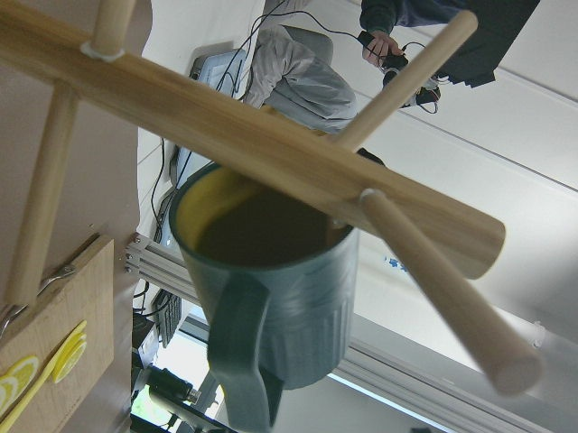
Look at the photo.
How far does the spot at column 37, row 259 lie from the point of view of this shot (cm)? around 15.6 cm
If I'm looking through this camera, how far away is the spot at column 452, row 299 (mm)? around 107 mm
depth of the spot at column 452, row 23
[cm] around 19.5 cm
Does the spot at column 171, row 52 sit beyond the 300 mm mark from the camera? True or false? true
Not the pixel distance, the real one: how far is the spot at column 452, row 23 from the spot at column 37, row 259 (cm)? around 20.4 cm
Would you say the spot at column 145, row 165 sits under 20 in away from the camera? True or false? false
